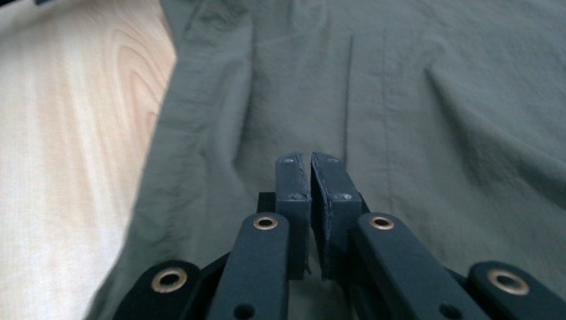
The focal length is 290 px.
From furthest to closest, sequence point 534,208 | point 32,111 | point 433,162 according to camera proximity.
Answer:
1. point 32,111
2. point 433,162
3. point 534,208

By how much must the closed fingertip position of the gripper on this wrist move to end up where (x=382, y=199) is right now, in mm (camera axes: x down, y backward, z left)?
(9, 0, -30)

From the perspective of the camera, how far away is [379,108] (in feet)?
0.528

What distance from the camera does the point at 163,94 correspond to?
19.6cm

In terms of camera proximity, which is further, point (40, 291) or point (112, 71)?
point (112, 71)

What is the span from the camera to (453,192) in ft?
0.350

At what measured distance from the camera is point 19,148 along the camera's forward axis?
0.191 m

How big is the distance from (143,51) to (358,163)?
0.194 m

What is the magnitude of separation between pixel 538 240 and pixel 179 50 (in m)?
0.225

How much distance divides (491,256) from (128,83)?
22.9 centimetres

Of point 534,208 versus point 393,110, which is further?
point 393,110

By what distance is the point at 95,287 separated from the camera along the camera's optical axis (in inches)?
5.15

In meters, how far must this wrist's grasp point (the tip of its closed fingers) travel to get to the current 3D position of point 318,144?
0.036

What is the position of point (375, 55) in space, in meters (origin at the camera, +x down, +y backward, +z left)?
(-0.066, -0.184, -0.059)

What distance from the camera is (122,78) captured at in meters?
0.213

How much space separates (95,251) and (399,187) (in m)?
0.146

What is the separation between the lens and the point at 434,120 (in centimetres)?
15.3

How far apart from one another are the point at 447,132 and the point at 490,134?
23 millimetres

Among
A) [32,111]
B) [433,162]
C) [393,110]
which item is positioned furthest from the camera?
[32,111]

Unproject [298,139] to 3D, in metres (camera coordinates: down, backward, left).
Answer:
(-0.010, -0.148, -0.008)

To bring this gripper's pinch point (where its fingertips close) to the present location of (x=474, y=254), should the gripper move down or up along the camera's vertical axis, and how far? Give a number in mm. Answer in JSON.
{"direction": "down", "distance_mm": 23}

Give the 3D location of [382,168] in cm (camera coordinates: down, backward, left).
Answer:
(0.4, -12.4, -4.3)

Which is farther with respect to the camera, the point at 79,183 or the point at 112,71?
the point at 112,71

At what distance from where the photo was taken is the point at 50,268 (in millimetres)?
142

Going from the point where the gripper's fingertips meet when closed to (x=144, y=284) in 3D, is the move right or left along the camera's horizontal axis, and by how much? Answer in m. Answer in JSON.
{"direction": "left", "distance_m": 0.036}

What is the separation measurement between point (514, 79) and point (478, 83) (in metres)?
0.019

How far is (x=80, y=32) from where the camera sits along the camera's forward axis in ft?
0.850
